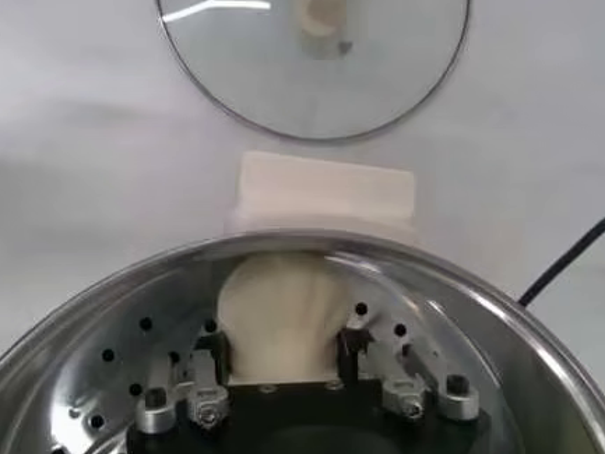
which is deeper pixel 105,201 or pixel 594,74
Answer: Pixel 594,74.
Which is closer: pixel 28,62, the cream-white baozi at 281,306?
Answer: The cream-white baozi at 281,306.
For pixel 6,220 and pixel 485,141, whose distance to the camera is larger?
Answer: Pixel 485,141.
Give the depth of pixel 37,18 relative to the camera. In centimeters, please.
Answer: 37.2 cm.
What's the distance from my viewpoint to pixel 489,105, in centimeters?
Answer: 42.5 cm.
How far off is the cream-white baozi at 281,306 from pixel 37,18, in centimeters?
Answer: 33.5 cm.
